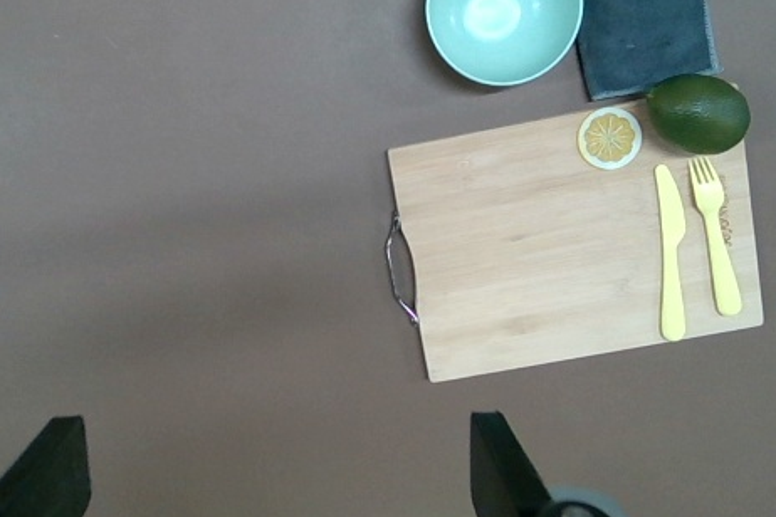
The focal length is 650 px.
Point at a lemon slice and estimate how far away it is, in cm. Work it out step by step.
Pixel: (610, 133)
Endpoints: (578, 138), (640, 138)
Apparent span = 640 - 578 = 62 px
Real span ~ 5.8 cm
Depth = focal length * real span / apparent span = 650 * 5.8 / 62 = 60.8 cm
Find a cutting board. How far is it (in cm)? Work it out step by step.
Pixel: (534, 244)
Endpoints: (413, 260), (749, 207)
Apparent span = sqrt((749 - 413)**2 + (260 - 207)**2) = 340 px
Real span ~ 32.3 cm
Depth = focal length * real span / apparent span = 650 * 32.3 / 340 = 61.7 cm
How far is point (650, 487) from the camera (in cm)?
65.9
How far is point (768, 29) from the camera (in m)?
0.595
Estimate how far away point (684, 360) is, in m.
0.640
